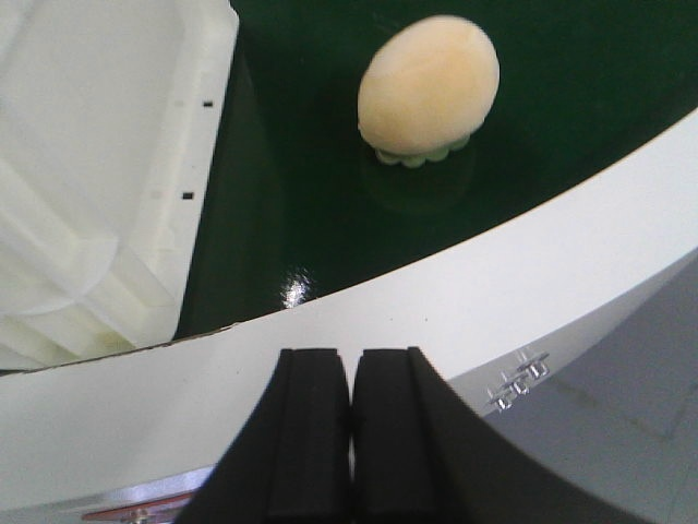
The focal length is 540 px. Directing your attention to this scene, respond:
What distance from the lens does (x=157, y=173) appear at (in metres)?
0.361

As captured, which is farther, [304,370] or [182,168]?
[182,168]

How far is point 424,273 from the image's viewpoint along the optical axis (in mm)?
292

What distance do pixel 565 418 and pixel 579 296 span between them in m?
0.885

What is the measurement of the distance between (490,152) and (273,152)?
0.157 m

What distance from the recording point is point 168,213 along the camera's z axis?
1.156 ft

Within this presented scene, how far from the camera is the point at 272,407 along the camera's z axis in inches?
3.57

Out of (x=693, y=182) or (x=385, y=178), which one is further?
(x=385, y=178)

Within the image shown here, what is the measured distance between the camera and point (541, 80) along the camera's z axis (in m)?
0.419

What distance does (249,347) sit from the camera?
0.893 feet

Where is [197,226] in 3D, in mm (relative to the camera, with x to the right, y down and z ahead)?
(-99, -12, 357)

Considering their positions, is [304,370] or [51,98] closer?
[304,370]

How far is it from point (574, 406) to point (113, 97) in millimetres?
1033

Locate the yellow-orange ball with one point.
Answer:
[428,82]

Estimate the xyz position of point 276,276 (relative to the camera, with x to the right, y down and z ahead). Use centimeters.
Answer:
(-4.5, 2.0, 33.6)

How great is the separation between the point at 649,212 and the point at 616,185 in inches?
0.96

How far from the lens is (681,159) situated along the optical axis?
323mm

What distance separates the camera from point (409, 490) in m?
0.076
